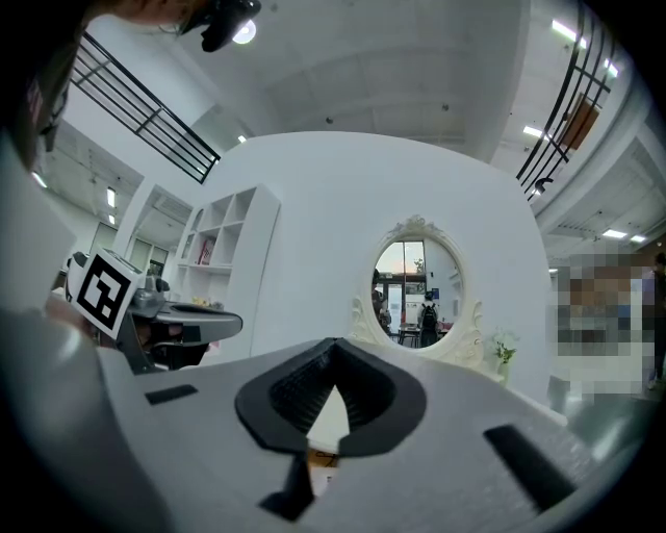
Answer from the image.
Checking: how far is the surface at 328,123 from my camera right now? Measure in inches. Its depth is about 153.7 in.
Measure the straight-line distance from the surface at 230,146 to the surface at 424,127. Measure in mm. It comes to 6034 mm.
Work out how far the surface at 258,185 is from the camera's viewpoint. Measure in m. 1.041 m from the camera.
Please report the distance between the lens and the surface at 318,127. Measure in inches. It's roughly 158.8 in from the lens.
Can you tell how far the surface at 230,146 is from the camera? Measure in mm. The camera is 3837 mm from the surface at 230,146.
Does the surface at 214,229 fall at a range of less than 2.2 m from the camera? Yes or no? Yes
